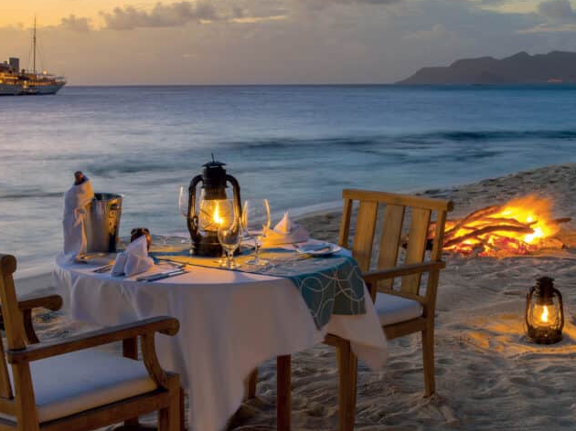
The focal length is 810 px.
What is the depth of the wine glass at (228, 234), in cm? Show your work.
Opposite edges: (239, 210), (224, 264)
Physical span ≈ 21.5 cm
Span in the image = sqrt((239 - 224)^2 + (264 - 210)^2) = 56 px
Depth = focal length * physical span / span in the image = 810 * 21.5 / 56 = 311.0 cm
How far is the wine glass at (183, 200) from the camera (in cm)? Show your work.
Opposite edges: (183, 185), (183, 219)
Physical span ≈ 14.0 cm
Span in the image = 219 - 185 = 34 px
Depth = focal length * physical span / span in the image = 810 * 14.0 / 34 = 333.5 cm
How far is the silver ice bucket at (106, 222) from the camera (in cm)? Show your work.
Opposite edges: (106, 192), (100, 253)
Physical span ≈ 25.0 cm
Span in the image = sqrt((106 - 100)^2 + (253 - 192)^2) = 61 px
Depth = focal length * physical span / span in the image = 810 * 25.0 / 61 = 332.0 cm
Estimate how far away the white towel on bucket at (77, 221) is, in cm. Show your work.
Opposite edges: (82, 172), (69, 259)
Physical span ≈ 35.1 cm
Span in the image = sqrt((82 - 69)^2 + (259 - 172)^2) = 88 px
Depth = focal length * physical span / span in the image = 810 * 35.1 / 88 = 323.1 cm
